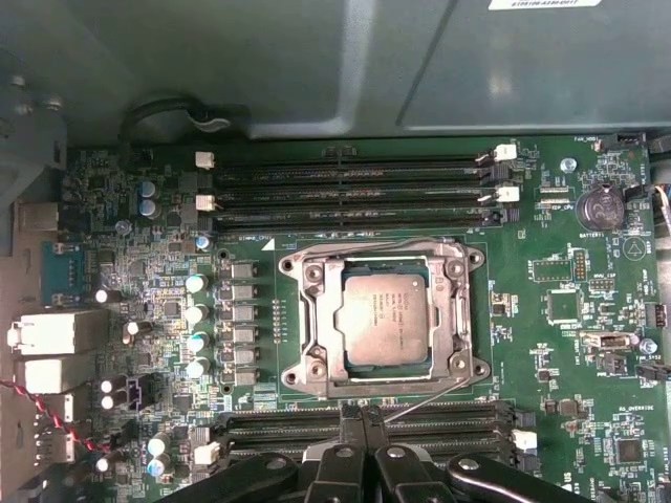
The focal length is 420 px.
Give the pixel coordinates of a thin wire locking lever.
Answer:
(425, 400)

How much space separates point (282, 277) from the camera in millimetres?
207

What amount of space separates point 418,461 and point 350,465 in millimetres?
18

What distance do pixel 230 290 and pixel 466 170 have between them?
133 millimetres

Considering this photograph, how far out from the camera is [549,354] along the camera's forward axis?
208mm

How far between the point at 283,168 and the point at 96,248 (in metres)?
0.10

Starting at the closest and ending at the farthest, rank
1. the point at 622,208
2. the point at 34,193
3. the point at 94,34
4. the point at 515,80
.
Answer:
1. the point at 94,34
2. the point at 515,80
3. the point at 34,193
4. the point at 622,208

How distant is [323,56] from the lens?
0.14m

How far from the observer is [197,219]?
0.19 meters

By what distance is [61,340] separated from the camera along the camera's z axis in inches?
6.87

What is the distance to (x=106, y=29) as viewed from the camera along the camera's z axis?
12.2 centimetres

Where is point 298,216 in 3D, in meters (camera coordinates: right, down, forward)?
(-0.019, -0.020, 0.207)

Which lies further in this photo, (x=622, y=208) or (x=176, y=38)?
(x=622, y=208)

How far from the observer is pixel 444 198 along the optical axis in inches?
8.12

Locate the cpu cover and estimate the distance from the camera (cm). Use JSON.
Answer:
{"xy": [316, 315], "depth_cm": 20.1}

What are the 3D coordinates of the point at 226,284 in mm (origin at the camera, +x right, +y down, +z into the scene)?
(-54, 14, 205)

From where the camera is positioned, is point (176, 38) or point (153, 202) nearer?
point (176, 38)

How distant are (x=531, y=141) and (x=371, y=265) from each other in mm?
106

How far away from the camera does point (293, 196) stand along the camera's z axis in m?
0.21
